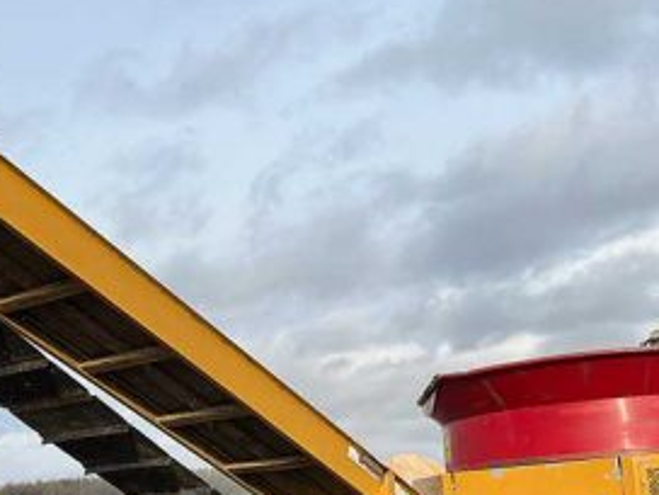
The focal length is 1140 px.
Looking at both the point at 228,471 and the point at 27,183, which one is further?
the point at 228,471

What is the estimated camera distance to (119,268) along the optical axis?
5.02m

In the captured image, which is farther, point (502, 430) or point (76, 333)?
point (502, 430)

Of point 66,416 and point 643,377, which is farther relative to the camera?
point 643,377

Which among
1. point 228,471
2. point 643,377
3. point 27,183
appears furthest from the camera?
point 643,377

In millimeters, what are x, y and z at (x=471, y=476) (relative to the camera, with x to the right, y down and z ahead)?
(977, 1593, 8026)

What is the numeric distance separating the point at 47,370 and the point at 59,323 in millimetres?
566

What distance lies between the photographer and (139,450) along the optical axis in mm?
6396

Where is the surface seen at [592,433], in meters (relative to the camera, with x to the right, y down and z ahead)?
(1.69, 1.21, 7.60)

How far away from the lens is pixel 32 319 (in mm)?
5424

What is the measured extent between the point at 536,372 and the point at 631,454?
0.78 m

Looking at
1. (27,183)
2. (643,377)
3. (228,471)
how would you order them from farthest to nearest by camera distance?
(643,377), (228,471), (27,183)

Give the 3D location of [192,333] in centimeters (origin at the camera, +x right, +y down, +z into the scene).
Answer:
(-63, 40, 526)

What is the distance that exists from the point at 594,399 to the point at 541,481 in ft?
2.13

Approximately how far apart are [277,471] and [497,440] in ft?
7.69

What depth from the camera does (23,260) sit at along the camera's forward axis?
16.4 feet

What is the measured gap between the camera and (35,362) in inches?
226

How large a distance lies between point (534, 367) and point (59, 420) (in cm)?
315

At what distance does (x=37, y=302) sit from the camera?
17.2 ft

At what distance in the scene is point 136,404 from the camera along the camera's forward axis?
5833 mm

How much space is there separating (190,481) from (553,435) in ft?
8.32

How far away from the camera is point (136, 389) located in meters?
5.75

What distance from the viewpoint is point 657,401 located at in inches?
297
